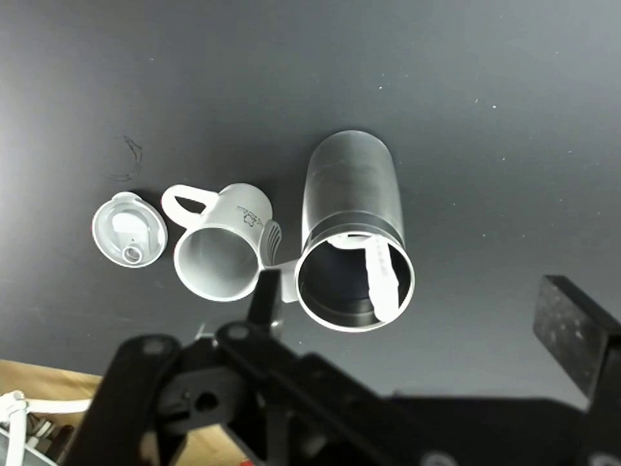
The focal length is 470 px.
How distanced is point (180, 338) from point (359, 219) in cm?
40.4

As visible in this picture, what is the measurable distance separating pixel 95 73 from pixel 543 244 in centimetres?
53.9

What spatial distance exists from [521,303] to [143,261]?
18.85 inches

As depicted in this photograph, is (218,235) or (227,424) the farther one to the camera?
(218,235)

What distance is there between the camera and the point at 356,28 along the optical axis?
18.42 inches

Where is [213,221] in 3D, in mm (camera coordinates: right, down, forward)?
(-90, -11, 443)

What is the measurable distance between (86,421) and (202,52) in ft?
1.51

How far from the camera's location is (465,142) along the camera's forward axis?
1.681 feet

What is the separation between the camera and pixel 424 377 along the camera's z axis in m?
0.67

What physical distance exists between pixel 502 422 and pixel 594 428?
1.6cm

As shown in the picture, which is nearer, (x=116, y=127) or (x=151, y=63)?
(x=151, y=63)

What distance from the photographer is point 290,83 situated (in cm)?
49.6

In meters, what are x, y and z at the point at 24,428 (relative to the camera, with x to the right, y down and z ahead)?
(-0.747, 0.512, 1.261)

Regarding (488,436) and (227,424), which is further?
(227,424)

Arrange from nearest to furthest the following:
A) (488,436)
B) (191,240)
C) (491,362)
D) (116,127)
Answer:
(488,436)
(191,240)
(116,127)
(491,362)

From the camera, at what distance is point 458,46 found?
1.541ft

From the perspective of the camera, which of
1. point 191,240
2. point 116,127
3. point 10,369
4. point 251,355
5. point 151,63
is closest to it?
point 251,355

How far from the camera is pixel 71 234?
596 millimetres

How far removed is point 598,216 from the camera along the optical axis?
1.781ft

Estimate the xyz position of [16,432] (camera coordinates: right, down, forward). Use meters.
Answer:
(-0.759, 0.516, 1.245)

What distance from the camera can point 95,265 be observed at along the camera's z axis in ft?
2.02

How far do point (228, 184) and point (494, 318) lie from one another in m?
0.38

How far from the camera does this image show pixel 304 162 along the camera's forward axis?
21.02 inches
